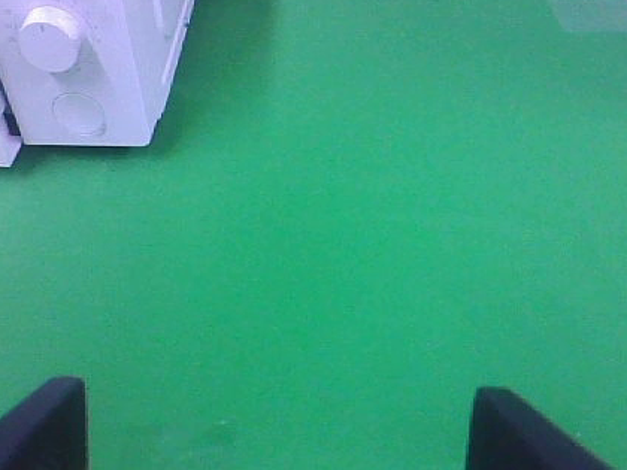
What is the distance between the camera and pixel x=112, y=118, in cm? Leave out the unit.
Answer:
51.0
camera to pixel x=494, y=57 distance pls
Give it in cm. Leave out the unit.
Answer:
62.0
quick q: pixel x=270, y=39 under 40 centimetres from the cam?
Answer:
Nope.
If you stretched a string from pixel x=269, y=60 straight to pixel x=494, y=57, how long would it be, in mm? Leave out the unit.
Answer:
185
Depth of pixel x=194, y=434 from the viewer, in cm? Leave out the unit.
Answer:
39.0
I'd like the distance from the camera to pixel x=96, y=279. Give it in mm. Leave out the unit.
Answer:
463
